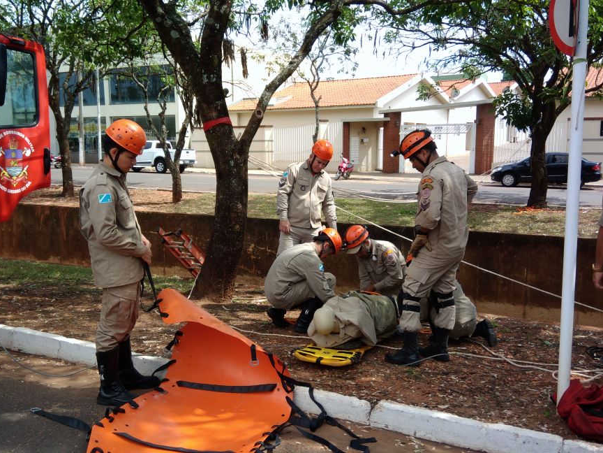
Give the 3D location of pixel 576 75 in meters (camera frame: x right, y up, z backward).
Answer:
(1.65, 0.90, -3.69)

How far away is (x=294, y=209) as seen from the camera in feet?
22.5

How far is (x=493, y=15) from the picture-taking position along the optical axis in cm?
1012

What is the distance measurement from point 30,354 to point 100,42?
6.14m

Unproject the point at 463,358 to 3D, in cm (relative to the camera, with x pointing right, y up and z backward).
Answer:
(131, -107, -497)

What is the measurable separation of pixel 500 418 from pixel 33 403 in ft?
10.5

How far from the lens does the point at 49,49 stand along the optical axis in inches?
533

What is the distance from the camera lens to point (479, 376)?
15.1ft

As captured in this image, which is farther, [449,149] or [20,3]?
[449,149]

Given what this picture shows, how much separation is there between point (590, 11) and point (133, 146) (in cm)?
797

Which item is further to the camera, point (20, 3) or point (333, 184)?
point (333, 184)

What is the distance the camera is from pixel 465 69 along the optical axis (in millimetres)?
12975

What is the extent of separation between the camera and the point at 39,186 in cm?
599

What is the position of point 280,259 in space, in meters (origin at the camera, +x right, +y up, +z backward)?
(-0.20, -0.31, -5.74)

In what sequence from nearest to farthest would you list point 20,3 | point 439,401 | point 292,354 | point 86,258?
1. point 439,401
2. point 292,354
3. point 86,258
4. point 20,3

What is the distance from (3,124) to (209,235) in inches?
157

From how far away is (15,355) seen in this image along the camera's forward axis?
5362 mm

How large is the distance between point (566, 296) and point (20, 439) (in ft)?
11.4

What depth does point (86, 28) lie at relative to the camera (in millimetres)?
8805

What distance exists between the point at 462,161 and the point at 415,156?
28341mm

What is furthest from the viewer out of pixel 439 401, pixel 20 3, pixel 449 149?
pixel 449 149

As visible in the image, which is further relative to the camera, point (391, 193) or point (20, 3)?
point (391, 193)

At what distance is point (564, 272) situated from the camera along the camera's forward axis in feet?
12.3
